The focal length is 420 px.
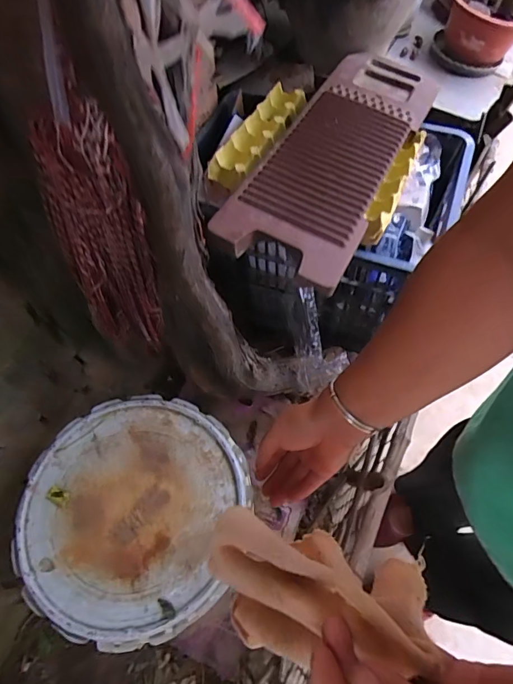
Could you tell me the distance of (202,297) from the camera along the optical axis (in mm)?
520

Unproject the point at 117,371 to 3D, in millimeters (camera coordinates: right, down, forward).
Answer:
(-302, 65, 922)

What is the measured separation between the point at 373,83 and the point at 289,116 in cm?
19.1

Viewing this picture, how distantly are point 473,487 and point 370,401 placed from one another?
286 mm

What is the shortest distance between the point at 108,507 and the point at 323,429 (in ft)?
1.168

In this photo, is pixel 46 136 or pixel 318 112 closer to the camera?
pixel 46 136

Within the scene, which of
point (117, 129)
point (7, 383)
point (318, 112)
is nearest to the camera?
point (117, 129)

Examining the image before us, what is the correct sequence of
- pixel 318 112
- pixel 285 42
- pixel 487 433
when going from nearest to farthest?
pixel 487 433 → pixel 318 112 → pixel 285 42

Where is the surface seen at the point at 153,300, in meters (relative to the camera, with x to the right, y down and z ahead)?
(-0.166, -0.066, 0.677)

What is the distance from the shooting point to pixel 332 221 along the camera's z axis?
59.5 cm

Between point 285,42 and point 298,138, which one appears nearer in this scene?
point 298,138

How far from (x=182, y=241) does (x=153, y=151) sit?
0.321 feet

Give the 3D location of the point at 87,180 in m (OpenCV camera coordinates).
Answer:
(-0.191, -0.183, 0.479)

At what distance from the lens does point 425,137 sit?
758mm

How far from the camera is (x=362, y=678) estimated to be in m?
0.182

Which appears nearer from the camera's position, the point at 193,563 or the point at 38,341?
the point at 193,563

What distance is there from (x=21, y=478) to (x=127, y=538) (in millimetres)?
317

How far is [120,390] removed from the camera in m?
0.958

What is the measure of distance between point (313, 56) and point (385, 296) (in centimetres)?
53.9

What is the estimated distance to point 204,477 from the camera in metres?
0.589

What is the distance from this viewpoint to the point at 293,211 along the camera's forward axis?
0.598m

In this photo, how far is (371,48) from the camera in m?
0.829

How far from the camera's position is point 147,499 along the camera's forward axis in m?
0.588
